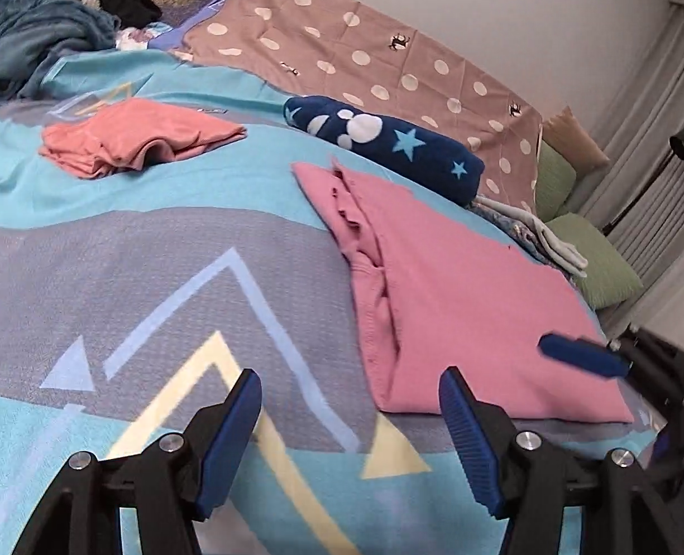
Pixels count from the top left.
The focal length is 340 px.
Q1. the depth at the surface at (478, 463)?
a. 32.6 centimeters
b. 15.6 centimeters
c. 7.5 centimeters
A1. c

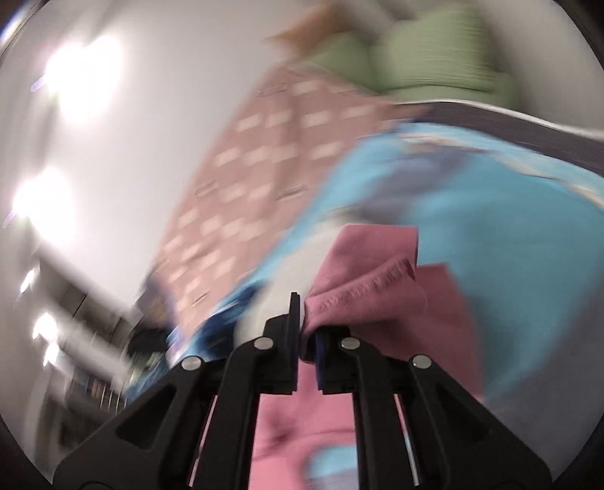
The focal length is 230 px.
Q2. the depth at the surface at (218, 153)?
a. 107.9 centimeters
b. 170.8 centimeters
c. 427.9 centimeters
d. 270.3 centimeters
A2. a

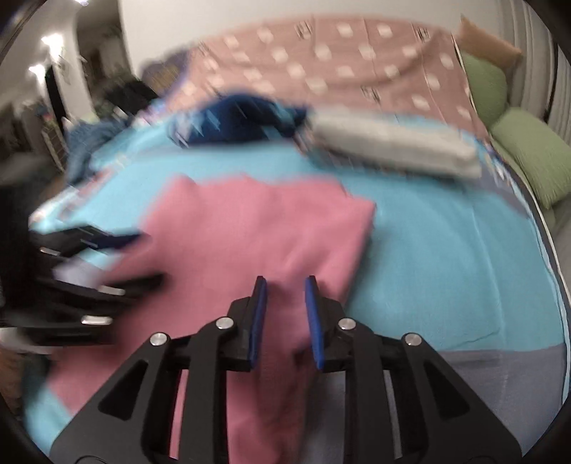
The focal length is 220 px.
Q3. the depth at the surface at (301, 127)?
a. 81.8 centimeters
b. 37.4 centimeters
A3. b

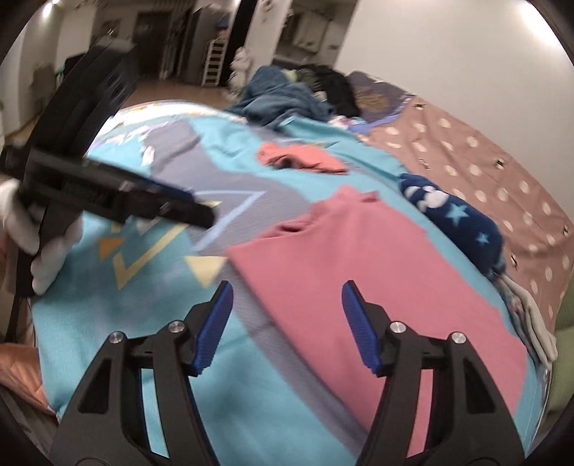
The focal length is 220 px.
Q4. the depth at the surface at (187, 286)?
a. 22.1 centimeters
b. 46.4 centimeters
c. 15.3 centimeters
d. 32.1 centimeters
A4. c

